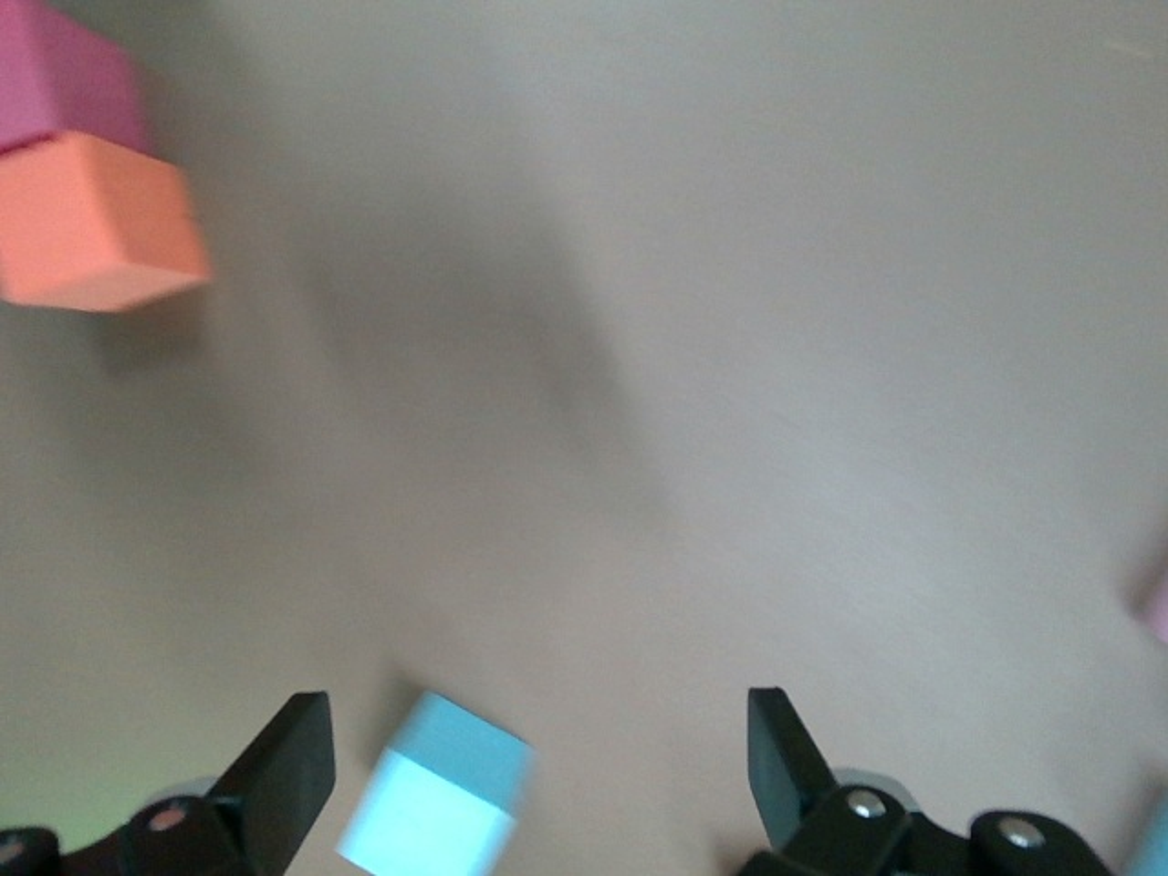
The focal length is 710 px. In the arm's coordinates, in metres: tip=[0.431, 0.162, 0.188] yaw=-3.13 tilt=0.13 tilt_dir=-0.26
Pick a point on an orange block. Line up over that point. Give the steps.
Orange block: at (99, 236)
Where the gripper would land: (611, 529)
Gap right in the image ≈ -0.219 m
Gap up in the image ≈ 0.141 m
Image right, in the arm's axes = (cos(yaw), sin(yaw)) = (cos(-3.13), sin(-3.13)) = (-1.000, -0.012)
Image up, in the arm's axes = (-sin(yaw), cos(yaw)) = (0.012, -1.000)
Move = gap right × image right + gap up × image up = -0.219 × (-1.000, -0.012) + 0.141 × (0.012, -1.000) = (0.221, -0.138) m
New position = tip + move = (0.431, 0.162) + (0.221, -0.138) = (0.652, 0.024) m
Length of the move = √(0.221² + (-0.138)²) = 0.261 m
Already lined up (within 0.02 m)? 0.261 ≥ 0.02, so no
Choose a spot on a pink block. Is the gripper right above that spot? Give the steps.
Pink block: at (66, 81)
Where the gripper would land: (611, 529)
Gap right in the image ≈ -0.240 m
Gap up in the image ≈ 0.211 m
Image right, in the arm's axes = (cos(yaw), sin(yaw)) = (cos(-3.13), sin(-3.13)) = (-1.000, -0.012)
Image up, in the arm's axes = (-sin(yaw), cos(yaw)) = (0.012, -1.000)
Move = gap right × image right + gap up × image up = -0.240 × (-1.000, -0.012) + 0.211 × (0.012, -1.000) = (0.243, -0.208) m
New position = tip + move = (0.431, 0.162) + (0.243, -0.208) = (0.674, -0.046) m
Length of the move = √(0.243² + (-0.208)²) = 0.320 m
Lined up (within 0.02 m)? 0.320 ≥ 0.02, so no
